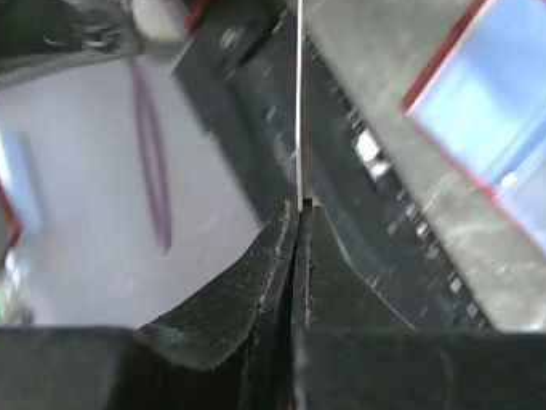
0.3 m: is the surface at 250,140 farther than that from the camera? Yes
How far off is the surface at 159,199 from whoever took this picture in m? Answer in a sentence. From the viewpoint of this photo, the surface at 159,199 is 0.555 m away.
How much more distant than the surface at 450,111 is the surface at 100,76 in m? Answer in a sentence. The surface at 100,76 is farther from the camera than the surface at 450,111 by 0.247 m.
I'd like the distance from the camera to the surface at 7,76. (in m) Answer in a sentence. The surface at 7,76 has a depth from the camera of 0.184 m.
What's the z-distance of the surface at 457,24 from the camera in m? Answer in a sentence. The estimated depth of the surface at 457,24 from the camera is 0.340 m.
What's the z-distance of the surface at 530,44 from the camera in m? Answer in a sentence. The distance from the camera to the surface at 530,44 comes out to 0.311 m.
